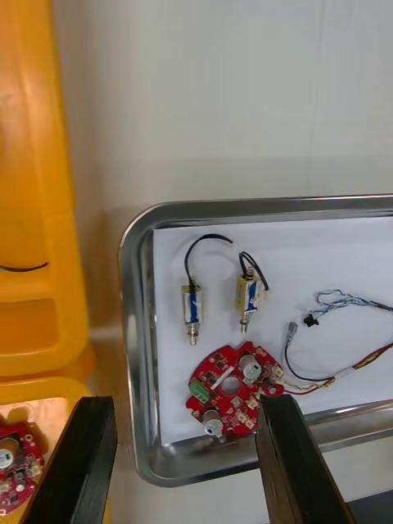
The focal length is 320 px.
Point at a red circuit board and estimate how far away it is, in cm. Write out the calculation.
Position in the image: (241, 412)
Opposite edges: (216, 410), (263, 349)
Apparent span = sqrt((263 - 216)^2 + (410 - 349)^2) = 77 px
Actual span ≈ 7.2 cm
Distance = focal length * actual span / apparent span = 320 * 7.2 / 77 = 29.9 cm
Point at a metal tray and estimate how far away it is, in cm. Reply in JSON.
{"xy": [198, 459], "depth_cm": 30.0}
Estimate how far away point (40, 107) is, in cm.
15.4
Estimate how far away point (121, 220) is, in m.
0.243
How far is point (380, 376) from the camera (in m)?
0.353
